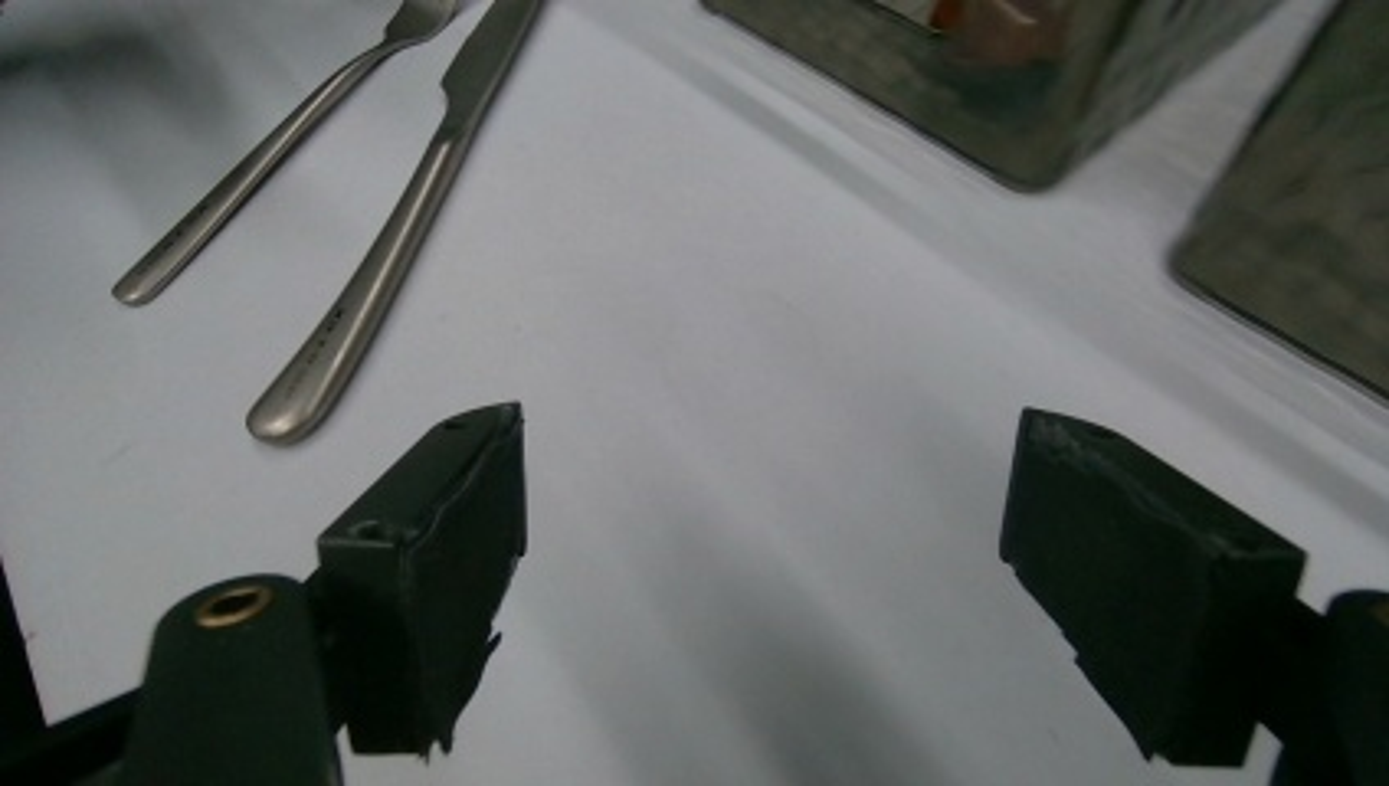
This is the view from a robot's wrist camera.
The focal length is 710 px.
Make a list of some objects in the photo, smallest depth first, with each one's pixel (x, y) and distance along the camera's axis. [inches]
gray metal container: [1292, 237], 5.9 in
gray metal container: [1023, 90], 6.9 in
silver table knife: [319, 374], 7.4 in

